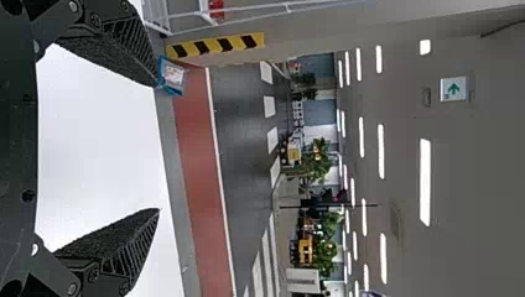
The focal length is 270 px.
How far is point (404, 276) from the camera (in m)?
5.067
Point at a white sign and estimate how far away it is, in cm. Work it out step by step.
Position in the image: (455, 90)
Edges: (454, 78), (454, 99)
Span in pixels = 99 - 78 = 21 px
True span: about 20.6 cm
Depth = focal length * true span / span in pixels = 270 * 20.6 / 21 = 264.9 cm
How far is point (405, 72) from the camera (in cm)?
436.6
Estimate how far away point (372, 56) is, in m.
6.495
